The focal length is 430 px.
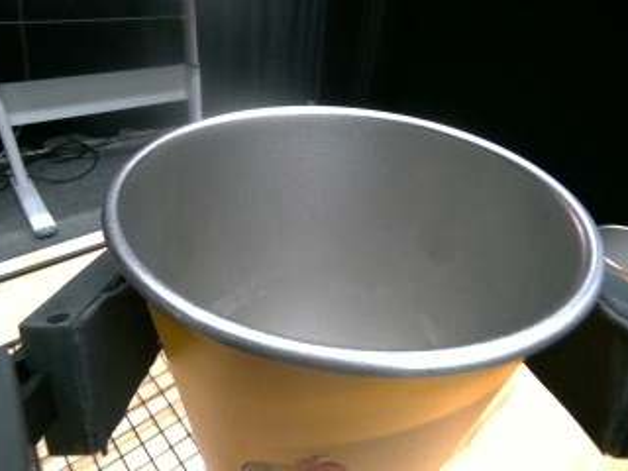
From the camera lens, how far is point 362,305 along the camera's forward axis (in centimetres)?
13.3

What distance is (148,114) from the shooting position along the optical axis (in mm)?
2060

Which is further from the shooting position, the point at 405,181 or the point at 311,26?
the point at 311,26

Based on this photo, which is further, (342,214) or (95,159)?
(95,159)

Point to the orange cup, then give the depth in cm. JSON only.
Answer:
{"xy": [316, 403], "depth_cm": 5.0}

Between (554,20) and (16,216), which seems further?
(16,216)

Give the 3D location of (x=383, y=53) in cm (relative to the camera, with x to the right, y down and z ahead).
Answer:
(22.5, -59.2, 140.1)

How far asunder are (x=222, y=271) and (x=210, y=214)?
0.68 inches

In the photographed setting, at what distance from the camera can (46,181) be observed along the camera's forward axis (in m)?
1.606

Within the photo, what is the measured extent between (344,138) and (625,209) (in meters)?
1.102

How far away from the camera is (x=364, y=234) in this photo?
117mm

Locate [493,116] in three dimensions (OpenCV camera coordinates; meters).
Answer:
(0.485, -0.323, 1.182)

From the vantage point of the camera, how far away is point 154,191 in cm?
7.8

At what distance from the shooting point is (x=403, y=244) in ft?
0.364

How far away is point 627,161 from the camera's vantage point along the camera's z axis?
94.5 cm

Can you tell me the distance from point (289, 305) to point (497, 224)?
0.069 m

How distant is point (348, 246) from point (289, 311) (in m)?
0.032

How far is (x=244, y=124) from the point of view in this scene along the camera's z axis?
92 mm
